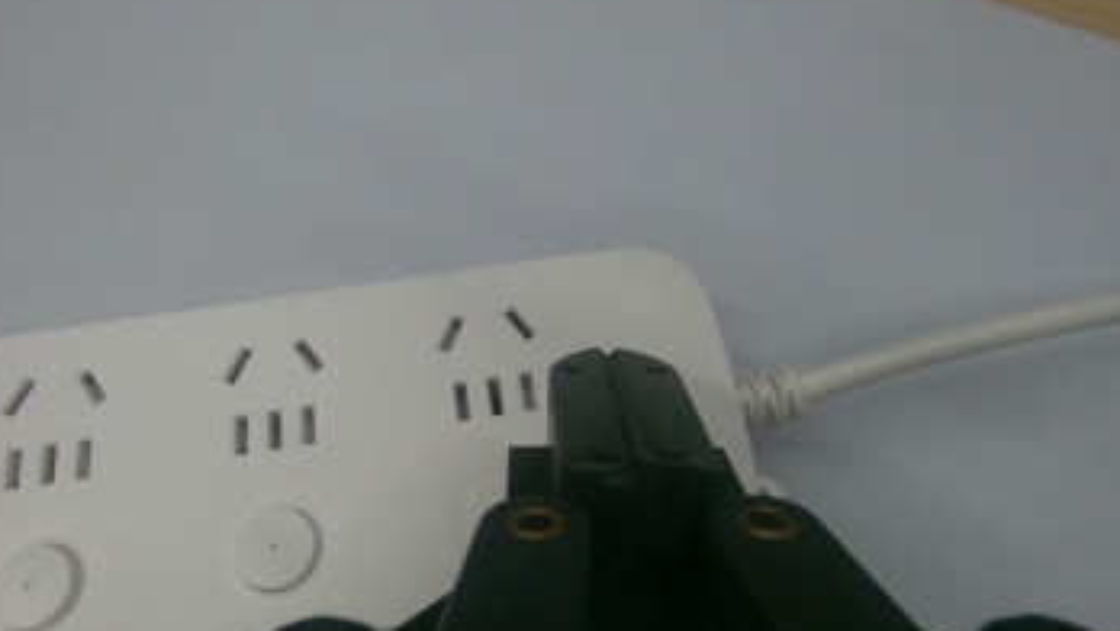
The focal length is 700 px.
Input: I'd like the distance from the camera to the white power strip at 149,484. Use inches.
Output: 5.0
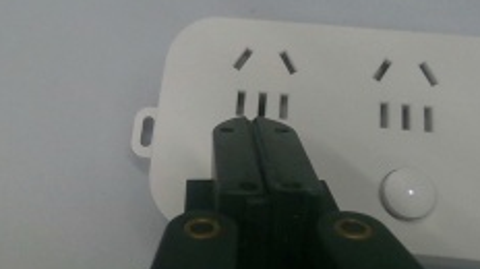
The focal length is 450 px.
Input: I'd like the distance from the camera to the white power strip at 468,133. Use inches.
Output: 5.1
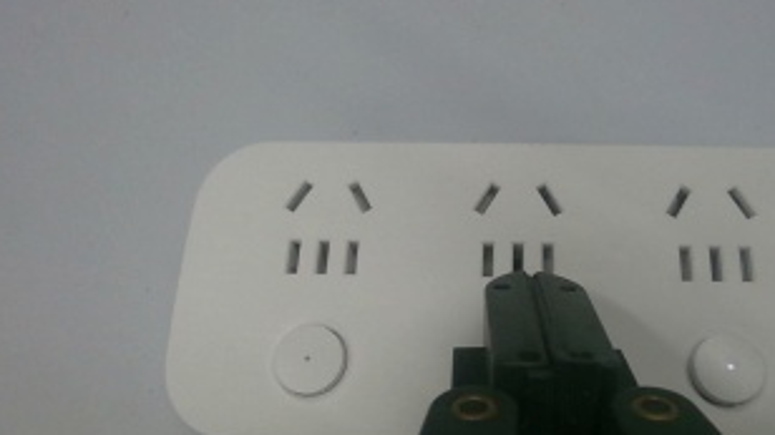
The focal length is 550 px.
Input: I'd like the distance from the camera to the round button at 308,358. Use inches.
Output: 4.4
